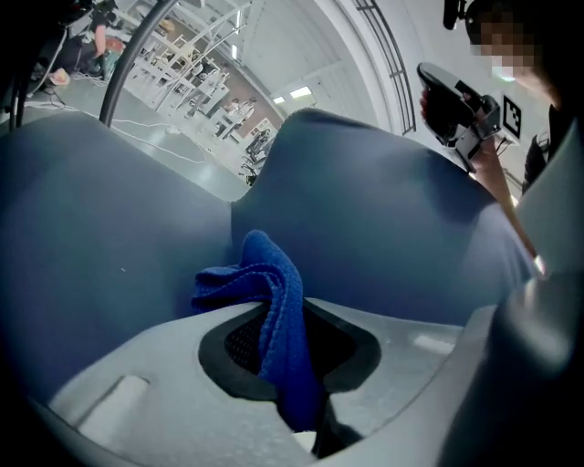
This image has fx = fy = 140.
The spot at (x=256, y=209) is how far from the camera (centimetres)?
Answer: The depth is 23.3 cm.
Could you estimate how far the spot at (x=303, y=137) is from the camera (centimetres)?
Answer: Depth: 21.4 cm.
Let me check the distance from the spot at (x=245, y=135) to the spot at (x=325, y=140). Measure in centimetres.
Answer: Approximately 757.6 cm.
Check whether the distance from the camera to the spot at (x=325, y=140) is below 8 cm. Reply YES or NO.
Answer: NO
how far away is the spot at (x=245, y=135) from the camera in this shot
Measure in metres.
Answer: About 5.835 m.
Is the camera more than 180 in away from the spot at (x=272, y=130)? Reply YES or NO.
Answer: YES
